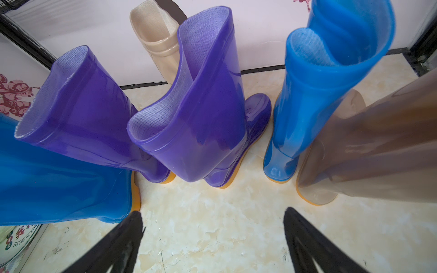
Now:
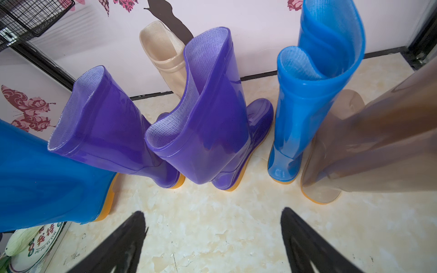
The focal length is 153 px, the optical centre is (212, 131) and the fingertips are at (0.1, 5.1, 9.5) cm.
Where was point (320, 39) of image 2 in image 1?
[335, 23]
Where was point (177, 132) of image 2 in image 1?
[166, 123]
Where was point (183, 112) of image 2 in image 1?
[174, 101]
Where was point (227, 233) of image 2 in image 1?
[218, 232]
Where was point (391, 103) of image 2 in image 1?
[401, 103]
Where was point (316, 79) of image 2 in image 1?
[331, 66]
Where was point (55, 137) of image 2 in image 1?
[25, 123]
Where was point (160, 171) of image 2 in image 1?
[149, 165]
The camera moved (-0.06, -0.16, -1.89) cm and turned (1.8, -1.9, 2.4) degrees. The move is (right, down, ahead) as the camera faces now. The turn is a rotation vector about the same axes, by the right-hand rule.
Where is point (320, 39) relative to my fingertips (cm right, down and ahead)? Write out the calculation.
Same point in image 1: (335, 23)
Lens distortion: small
With the camera's turn undone = (335, 23) rotated by (-1.8, 1.9, -2.4) degrees = (336, 22)
Shift in y = 22 - 39 = -17 px
Pixels from centre = 22 - 131 = -109 px
Depth = (focal length * move down - pixels from centre * move ahead) / shift = (153 * (-0.16) - (-109) * (-1.89)) / (-17) = (-24.48 - 206.01) / (-17) = -230.49 / (-17) = 13.6 cm
Right of the camera ~ 9.6 cm
Down from the camera ~ -7.7 cm
From the fingertips = (right, down, depth) - fingertips = (9.6, -7.7, 13.6) - (0.1, 5.1, 9.5) = (9.5, -12.8, 4.1) cm
Would closing now pinch that exact spot? no
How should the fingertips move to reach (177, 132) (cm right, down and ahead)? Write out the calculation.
Same point in image 1: (166, 123)
Lens distortion: small
With the camera's turn undone = (166, 123) rotated by (-1.8, 1.9, -2.4) degrees = (171, 130)
Shift in x = 171 - 177 = -6 px, too small to triangulate
Estimated depth ~ 15.0 cm
Right of the camera = (x - centre x) * depth / focal length = (177 - 212) * 15.0 / 153 = -3.4 cm
Down from the camera = (y - centre y) * depth / focal length = (132 - 131) * 15.0 / 153 = 0.1 cm
From the fingertips = (right, down, depth) - fingertips = (-3.4, 0.1, 15.0) - (0.1, 5.1, 9.5) = (-3.5, -5.0, 5.5) cm
Would closing now pinch that exact spot? no
